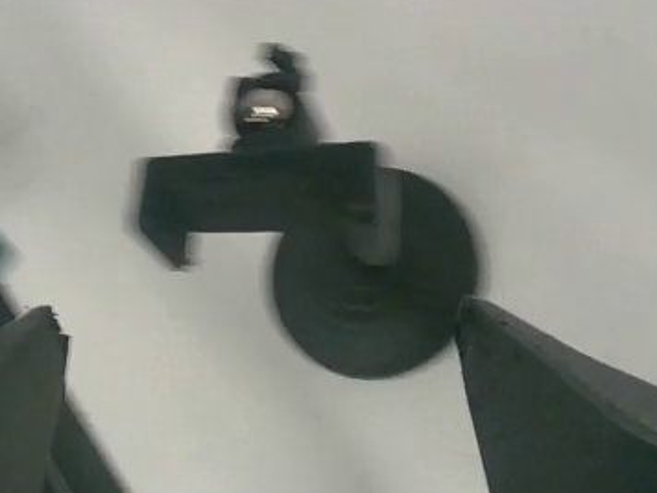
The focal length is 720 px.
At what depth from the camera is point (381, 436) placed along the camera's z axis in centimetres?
35.3

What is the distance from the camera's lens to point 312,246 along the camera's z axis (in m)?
0.38

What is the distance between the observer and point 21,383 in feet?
0.39

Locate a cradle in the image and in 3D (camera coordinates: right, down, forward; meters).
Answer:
[255,191], at (-0.021, -0.016, 0.206)

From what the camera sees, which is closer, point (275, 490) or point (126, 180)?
point (275, 490)

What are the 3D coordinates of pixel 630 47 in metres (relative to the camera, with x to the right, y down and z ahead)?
(0.160, -0.106, 0.393)

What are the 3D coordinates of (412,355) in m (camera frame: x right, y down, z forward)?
(0.040, 0.053, 0.357)

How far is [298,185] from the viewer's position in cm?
20.4

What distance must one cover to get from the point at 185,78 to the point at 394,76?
0.14 m

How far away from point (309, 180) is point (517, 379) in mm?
100

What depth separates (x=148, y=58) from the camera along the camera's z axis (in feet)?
1.56

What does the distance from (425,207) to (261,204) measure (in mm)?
179

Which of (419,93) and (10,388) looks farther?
(419,93)

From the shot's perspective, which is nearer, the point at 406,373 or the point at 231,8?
the point at 406,373

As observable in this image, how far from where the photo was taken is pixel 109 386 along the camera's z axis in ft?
1.30

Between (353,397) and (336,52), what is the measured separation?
0.683 feet

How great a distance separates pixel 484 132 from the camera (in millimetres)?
397

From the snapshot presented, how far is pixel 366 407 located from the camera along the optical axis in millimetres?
359
